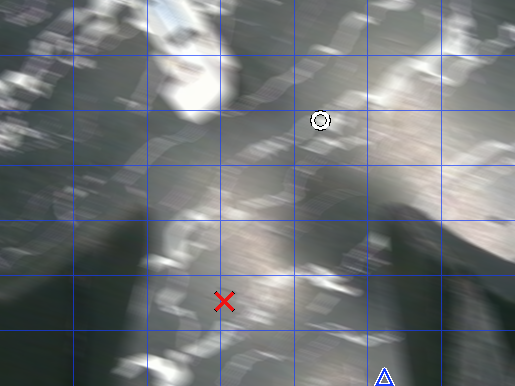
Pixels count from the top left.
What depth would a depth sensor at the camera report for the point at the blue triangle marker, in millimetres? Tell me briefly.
About 251 mm from the camera.

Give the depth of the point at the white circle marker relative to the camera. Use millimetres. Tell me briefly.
About 254 mm.

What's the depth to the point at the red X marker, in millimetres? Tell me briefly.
Around 268 mm.

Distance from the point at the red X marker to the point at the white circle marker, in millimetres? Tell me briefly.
That's roughly 107 mm.

